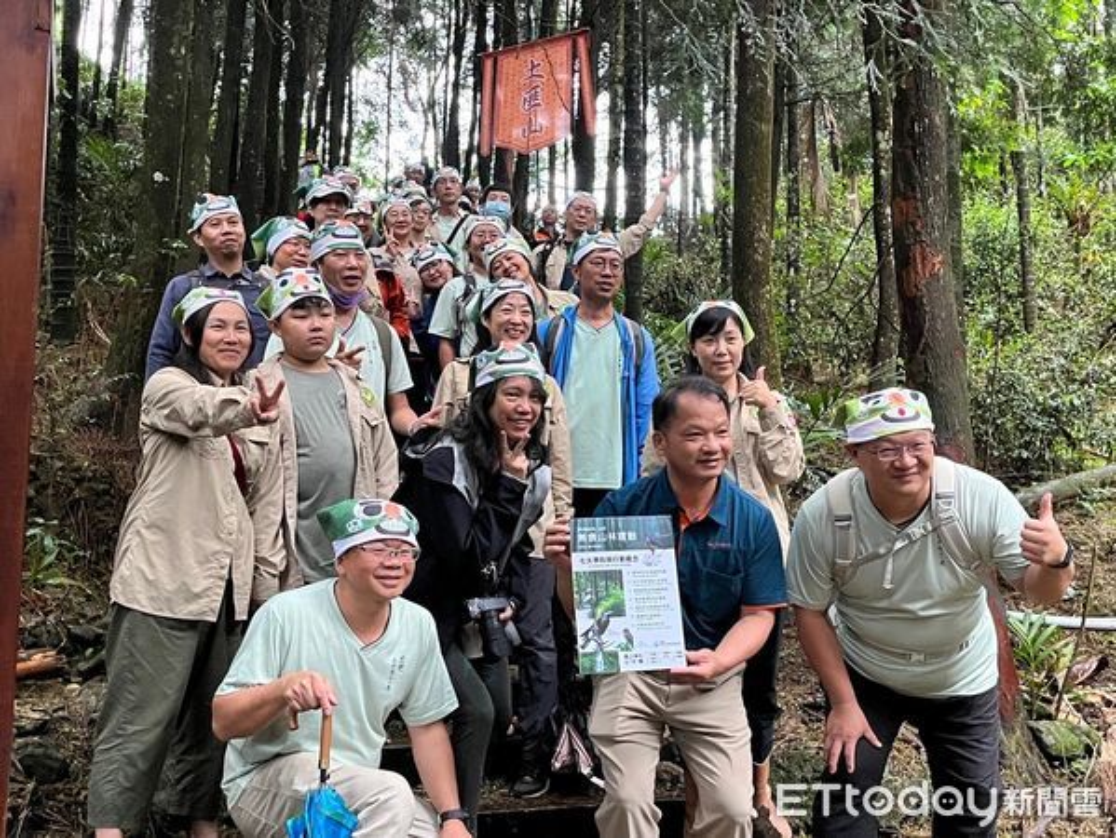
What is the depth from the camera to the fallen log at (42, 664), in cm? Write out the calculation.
Edges: (15, 668), (64, 659)
Actual size across the line of sight ≈ 28.4 cm
Size in pixels = √((64 - 15)² + (668 - 659)²) = 50 px
Focal length ≈ 960 px
Depth = focal length × actual size / size in pixels = 960 × 28.4 / 50 = 545.3 cm
